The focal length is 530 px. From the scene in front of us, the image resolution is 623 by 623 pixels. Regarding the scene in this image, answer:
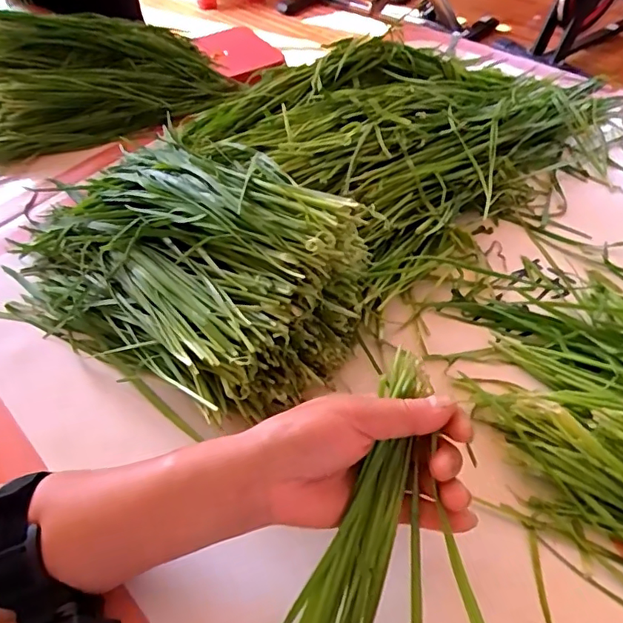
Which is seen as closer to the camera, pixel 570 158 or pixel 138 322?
pixel 138 322

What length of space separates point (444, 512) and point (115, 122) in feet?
1.872

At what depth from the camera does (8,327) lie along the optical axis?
455mm

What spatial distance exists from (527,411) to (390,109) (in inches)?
12.76

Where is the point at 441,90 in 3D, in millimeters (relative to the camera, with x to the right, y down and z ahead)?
(139, -239, 573)

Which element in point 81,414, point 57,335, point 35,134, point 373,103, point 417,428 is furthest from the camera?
point 35,134

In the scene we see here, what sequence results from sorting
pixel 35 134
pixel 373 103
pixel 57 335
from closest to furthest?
pixel 57 335 < pixel 373 103 < pixel 35 134

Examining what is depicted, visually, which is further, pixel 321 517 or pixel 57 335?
pixel 57 335

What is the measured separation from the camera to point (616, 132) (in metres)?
0.613

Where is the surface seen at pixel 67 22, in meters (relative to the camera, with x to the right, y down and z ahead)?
(-0.304, -0.359, 0.638)

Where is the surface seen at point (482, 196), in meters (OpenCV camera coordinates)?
(0.163, -0.110, 0.510)

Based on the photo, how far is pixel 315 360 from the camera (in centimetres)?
38.9

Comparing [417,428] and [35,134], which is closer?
[417,428]

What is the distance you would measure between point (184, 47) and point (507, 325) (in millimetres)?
590

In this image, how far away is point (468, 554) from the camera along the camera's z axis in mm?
316

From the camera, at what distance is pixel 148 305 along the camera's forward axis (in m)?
0.397

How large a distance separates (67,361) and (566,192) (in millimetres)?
505

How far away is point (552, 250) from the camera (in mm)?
493

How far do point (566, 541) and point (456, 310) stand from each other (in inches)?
7.40

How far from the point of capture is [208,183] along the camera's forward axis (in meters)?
0.403

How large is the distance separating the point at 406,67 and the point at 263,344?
0.427 metres

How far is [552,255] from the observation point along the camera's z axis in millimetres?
491

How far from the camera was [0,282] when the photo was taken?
484 millimetres
